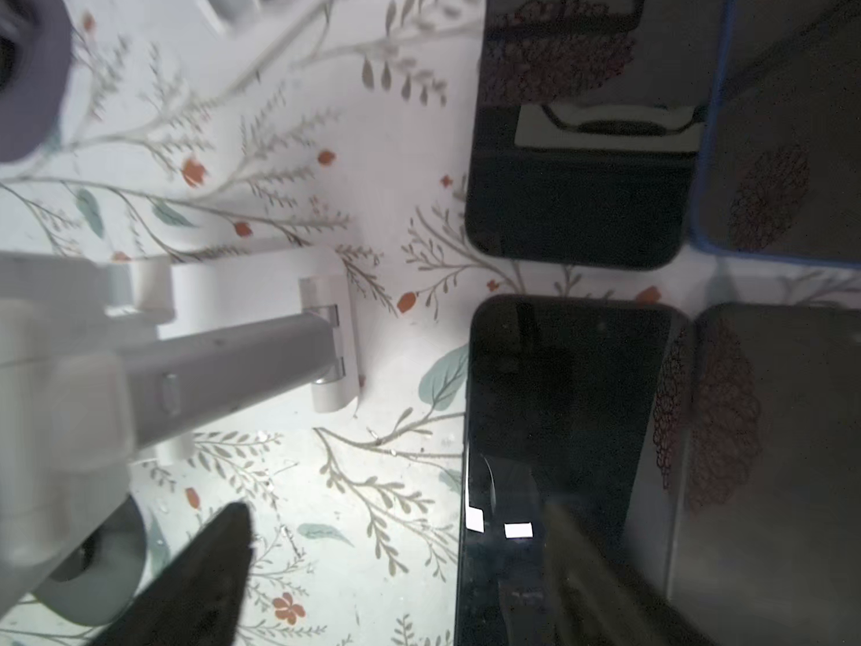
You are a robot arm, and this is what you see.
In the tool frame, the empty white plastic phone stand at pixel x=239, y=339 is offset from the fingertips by 1.6 in left, 1.3 in up and 1.0 in forward.
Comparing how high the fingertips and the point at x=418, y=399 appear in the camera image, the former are lower.
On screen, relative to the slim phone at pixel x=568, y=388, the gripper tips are lower.
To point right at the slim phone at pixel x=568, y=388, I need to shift 2.4 in right and 0.0 in up.
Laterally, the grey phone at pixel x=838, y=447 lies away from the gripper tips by 5.5 in right.
